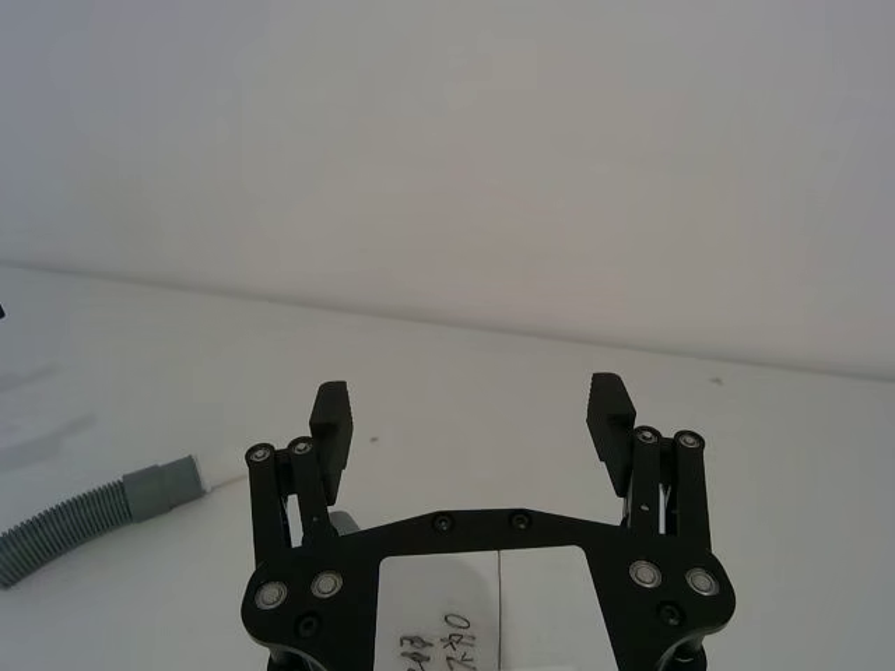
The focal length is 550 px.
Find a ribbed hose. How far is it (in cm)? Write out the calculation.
Position in the image: (70, 522)
Edges: (83, 493), (103, 535)
Apparent size = √((103 - 83)² + (535 - 493)²) = 47 px
True size ≈ 2.5 cm
Distance = focal length × true size / apparent size = 550 × 2.5 / 47 = 29.3 cm
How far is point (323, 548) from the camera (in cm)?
11.4
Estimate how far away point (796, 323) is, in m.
0.439
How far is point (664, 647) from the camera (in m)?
0.095
